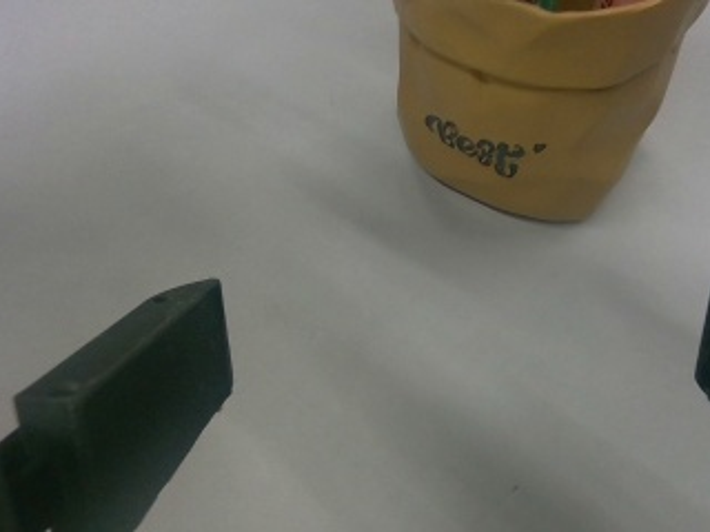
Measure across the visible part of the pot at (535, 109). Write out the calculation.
Physical size: about 7.6 cm
Edge pixels: (398, 110), (657, 110)
Size in pixels = 657 - 398 = 259 px
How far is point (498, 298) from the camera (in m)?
0.151
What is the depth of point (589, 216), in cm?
16.0
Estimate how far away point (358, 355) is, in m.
0.149
